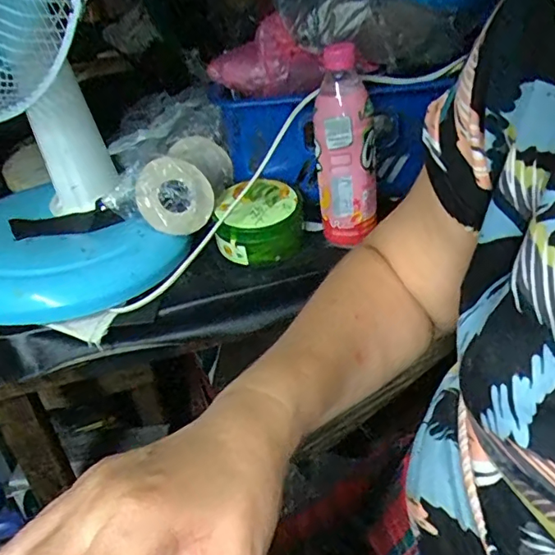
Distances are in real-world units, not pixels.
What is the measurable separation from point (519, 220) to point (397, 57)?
388mm

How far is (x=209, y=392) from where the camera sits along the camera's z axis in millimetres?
875

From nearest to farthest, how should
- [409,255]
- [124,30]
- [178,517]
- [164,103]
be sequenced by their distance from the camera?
[178,517]
[409,255]
[164,103]
[124,30]

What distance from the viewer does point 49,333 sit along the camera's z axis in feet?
1.740

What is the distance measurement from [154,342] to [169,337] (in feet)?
0.057

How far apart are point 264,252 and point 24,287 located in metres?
0.249

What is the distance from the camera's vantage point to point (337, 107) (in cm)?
51.1

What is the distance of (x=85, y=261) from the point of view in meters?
0.539

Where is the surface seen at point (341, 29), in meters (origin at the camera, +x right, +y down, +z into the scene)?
(0.066, -0.259, 0.540)

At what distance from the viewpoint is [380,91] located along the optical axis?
552mm

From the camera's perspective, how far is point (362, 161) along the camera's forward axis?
1.733 feet

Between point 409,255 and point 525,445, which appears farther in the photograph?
point 409,255

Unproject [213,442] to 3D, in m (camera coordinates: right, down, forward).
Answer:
(-0.027, 0.071, 0.223)

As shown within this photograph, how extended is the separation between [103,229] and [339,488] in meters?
0.365

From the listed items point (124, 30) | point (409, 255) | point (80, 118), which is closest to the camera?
point (409, 255)

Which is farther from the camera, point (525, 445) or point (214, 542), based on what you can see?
point (525, 445)

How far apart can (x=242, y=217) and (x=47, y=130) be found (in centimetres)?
23.9

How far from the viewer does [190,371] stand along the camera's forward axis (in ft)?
2.816

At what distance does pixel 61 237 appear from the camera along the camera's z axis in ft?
1.902

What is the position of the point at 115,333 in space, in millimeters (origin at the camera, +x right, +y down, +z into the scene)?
(-168, 58, 538)

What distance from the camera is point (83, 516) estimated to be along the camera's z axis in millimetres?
195

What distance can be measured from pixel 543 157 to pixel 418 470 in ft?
0.642
